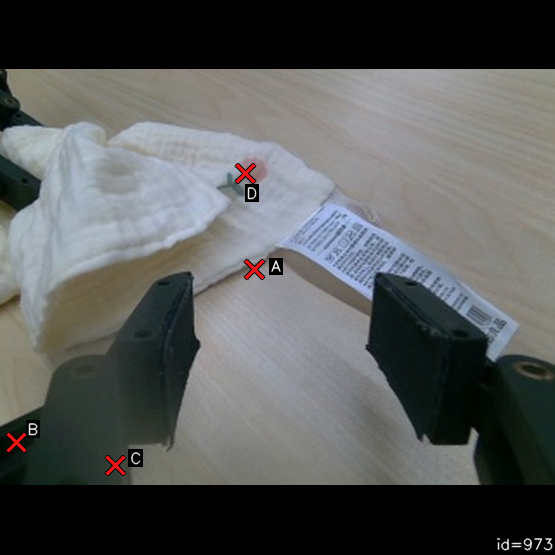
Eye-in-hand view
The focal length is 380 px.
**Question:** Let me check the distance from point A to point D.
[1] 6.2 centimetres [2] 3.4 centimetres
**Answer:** [1]

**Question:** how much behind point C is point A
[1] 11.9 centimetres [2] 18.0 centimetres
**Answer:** [1]

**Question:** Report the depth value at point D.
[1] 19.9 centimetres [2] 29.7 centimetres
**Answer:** [1]

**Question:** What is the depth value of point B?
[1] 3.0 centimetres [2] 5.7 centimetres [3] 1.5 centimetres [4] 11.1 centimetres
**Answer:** [2]

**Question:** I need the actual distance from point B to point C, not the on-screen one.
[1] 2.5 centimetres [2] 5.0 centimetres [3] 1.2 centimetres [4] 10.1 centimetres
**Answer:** [1]

